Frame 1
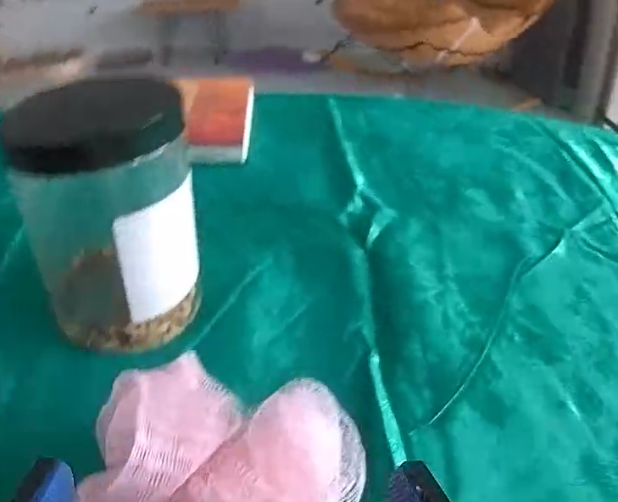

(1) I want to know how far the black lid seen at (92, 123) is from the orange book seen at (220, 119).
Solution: 24.9 cm.
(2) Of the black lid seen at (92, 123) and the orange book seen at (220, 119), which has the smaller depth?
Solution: The black lid.
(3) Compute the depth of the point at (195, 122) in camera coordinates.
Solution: 42.4 cm.
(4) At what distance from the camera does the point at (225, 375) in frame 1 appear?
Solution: 23.5 cm.
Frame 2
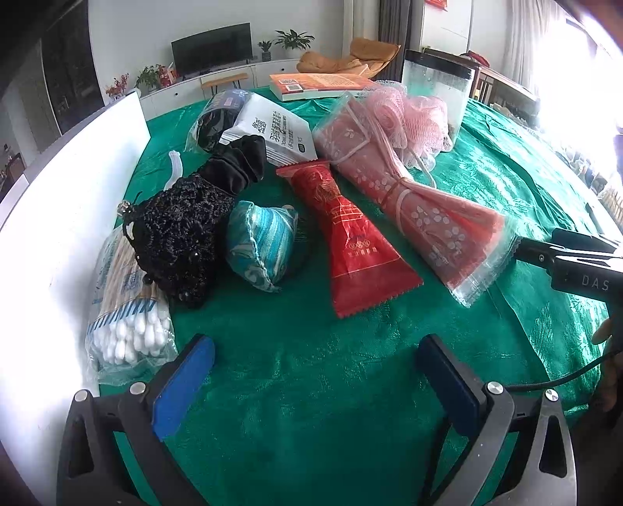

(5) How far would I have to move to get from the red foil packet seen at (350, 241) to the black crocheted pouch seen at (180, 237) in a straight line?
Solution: 7.7 cm.
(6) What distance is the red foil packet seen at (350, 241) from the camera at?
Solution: 11.1 cm.
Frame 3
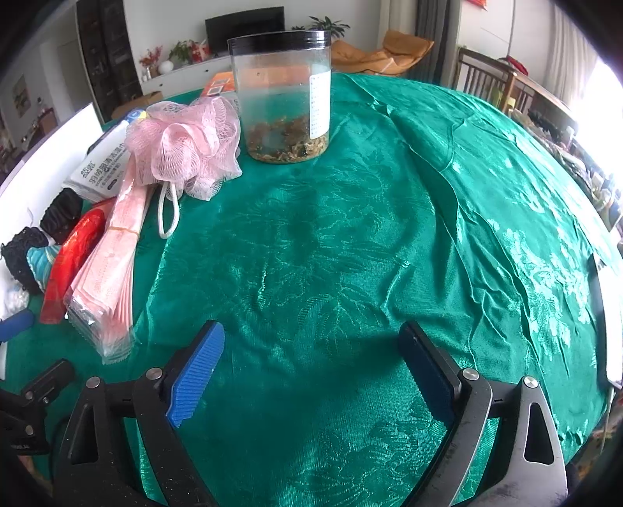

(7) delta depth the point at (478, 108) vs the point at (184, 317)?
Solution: 25.1 cm.
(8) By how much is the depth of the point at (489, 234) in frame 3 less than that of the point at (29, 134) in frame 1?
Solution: 3.3 cm.
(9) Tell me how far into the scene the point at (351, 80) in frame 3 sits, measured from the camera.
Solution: 38.6 cm.
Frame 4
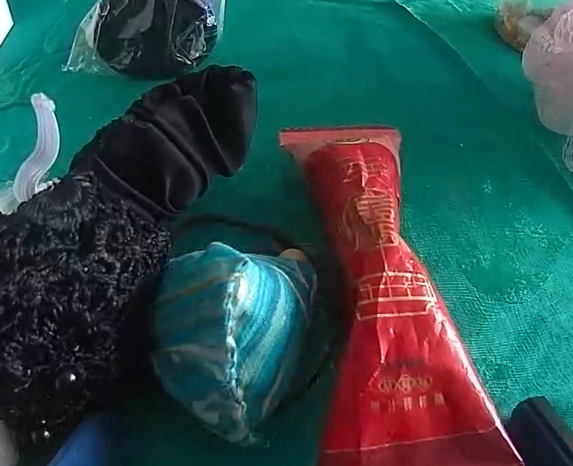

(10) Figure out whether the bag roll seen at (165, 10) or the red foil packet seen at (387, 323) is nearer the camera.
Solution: The red foil packet.
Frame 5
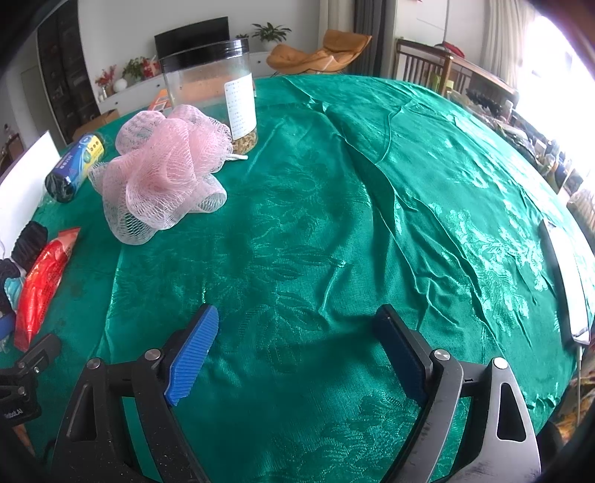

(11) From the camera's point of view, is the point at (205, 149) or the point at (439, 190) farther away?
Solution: The point at (439, 190).
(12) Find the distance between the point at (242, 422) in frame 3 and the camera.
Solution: 8.9 cm.
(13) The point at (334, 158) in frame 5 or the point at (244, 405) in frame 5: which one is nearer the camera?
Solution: The point at (244, 405) in frame 5.
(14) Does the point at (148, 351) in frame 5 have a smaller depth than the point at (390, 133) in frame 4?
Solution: Yes.
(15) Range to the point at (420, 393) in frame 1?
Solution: 23.3 cm.
